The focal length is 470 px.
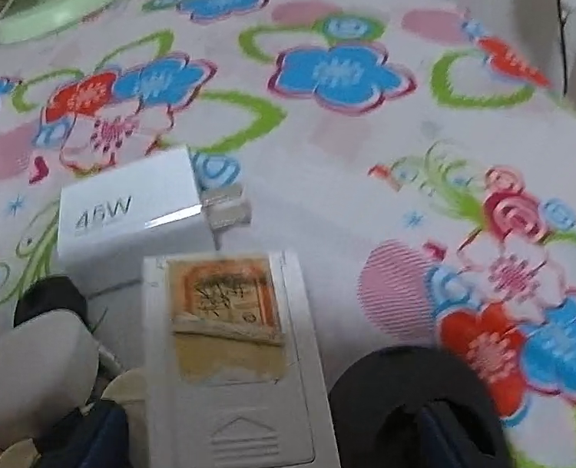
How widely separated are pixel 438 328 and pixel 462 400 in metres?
0.034

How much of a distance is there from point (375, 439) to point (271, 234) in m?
0.093

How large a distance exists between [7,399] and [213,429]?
0.070 meters

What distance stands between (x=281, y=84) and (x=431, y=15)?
14.4 centimetres

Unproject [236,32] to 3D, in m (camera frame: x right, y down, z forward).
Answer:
(-0.035, -0.143, 0.313)

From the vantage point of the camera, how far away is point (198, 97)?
257 millimetres

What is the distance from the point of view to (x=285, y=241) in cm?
17.7

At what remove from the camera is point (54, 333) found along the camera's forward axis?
132 mm

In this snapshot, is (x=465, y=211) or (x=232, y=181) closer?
(x=465, y=211)

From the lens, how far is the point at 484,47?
0.273m

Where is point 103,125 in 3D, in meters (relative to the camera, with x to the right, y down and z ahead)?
(-0.104, -0.064, 0.251)

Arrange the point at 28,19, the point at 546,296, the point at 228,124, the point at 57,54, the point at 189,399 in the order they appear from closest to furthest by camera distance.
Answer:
1. the point at 189,399
2. the point at 546,296
3. the point at 228,124
4. the point at 57,54
5. the point at 28,19

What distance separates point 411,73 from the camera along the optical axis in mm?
252

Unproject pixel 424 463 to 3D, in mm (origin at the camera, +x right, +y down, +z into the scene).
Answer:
(34, 54, 101)

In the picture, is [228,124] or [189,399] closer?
[189,399]

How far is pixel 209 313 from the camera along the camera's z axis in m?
0.119

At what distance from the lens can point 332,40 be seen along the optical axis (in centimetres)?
28.8

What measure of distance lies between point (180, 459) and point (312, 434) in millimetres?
31

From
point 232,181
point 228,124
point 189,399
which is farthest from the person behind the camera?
point 228,124

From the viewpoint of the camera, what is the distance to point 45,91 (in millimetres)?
302

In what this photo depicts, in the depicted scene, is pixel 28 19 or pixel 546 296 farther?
pixel 28 19

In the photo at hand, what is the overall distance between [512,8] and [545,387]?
2.389ft

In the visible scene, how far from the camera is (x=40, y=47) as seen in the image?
0.376 m
